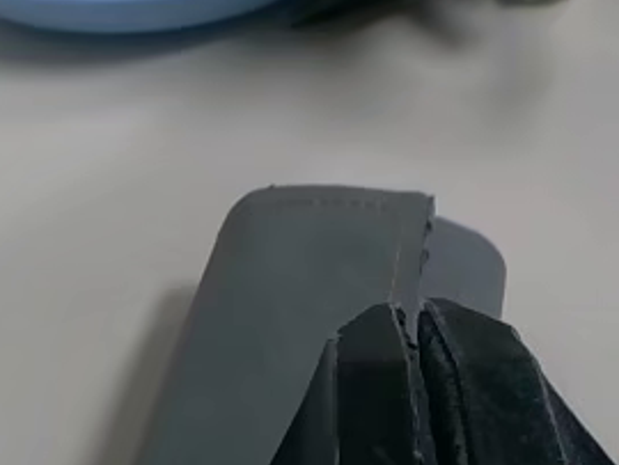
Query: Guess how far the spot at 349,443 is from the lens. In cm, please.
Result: 6.7 cm from the camera.
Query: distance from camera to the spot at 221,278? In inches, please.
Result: The camera is 7.3 in from the spot at 221,278.
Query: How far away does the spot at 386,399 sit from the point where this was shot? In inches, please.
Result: Roughly 2.8 in from the viewpoint.
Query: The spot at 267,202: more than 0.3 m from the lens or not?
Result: No
